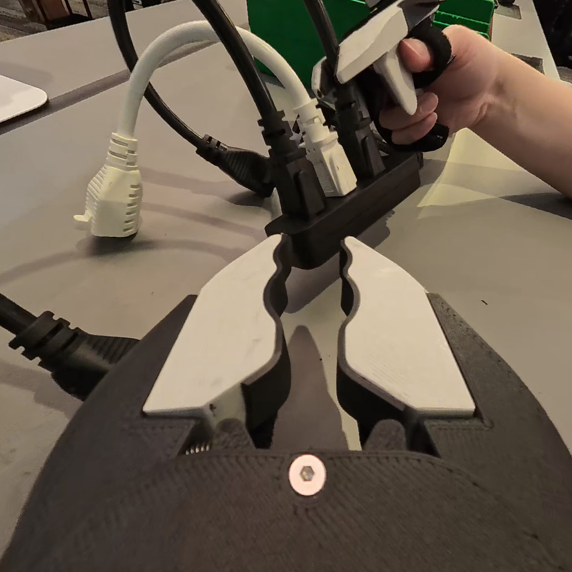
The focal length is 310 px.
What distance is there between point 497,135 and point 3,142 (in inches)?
17.10

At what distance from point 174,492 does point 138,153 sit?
0.298 m

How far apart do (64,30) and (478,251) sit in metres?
0.598

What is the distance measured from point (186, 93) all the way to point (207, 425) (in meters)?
0.393

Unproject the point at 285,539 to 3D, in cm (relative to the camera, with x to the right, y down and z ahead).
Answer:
(0.1, 3.5, 4.7)

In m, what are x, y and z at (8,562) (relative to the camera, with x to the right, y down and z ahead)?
(-0.039, 0.039, 0.053)

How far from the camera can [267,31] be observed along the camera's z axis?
13.98 inches

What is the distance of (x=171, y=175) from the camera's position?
0.268m

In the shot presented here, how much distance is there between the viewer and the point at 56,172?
0.260 m

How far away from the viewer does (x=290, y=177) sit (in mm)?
140

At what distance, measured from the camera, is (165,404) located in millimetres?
70

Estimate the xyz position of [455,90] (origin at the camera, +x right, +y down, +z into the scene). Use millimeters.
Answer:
(138, -160, 223)

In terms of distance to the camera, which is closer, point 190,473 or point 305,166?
point 190,473

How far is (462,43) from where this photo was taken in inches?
7.77

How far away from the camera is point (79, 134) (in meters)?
0.292

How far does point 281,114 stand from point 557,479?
14.3 cm

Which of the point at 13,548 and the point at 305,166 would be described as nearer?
the point at 13,548

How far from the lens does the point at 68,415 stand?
0.534ft

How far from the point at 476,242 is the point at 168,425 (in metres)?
0.264

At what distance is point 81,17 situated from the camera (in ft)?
6.736
